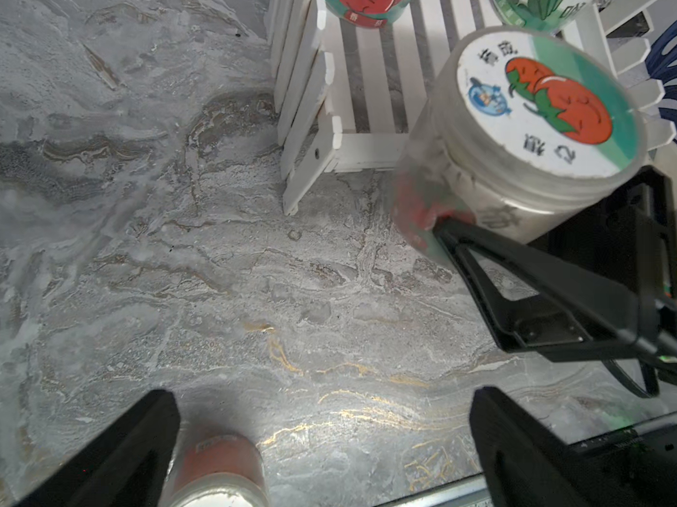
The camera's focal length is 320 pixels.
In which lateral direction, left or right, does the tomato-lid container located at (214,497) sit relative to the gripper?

left

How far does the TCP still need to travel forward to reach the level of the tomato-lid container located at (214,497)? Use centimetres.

4.7 centimetres

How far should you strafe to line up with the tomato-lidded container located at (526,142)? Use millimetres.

83 millimetres right

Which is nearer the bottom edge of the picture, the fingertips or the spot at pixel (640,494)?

the spot at pixel (640,494)

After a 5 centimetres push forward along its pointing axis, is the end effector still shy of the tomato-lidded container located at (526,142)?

yes

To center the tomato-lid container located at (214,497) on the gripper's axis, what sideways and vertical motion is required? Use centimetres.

6.9 centimetres left and 14.6 centimetres down

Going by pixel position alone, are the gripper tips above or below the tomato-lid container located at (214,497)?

above

